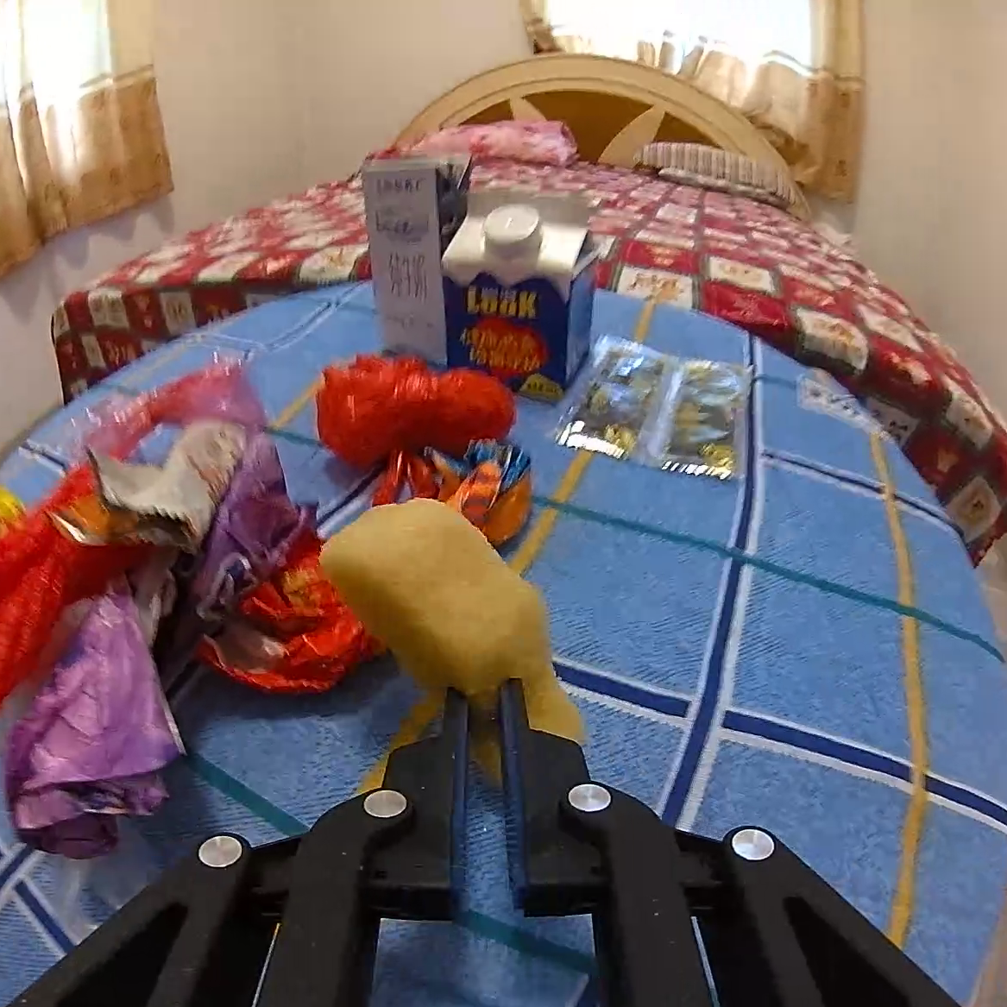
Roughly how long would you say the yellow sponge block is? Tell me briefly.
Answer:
The longest visible dimension of the yellow sponge block is 3.1 inches.
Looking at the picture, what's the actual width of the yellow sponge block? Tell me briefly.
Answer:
The true width of the yellow sponge block is 1.4 inches.
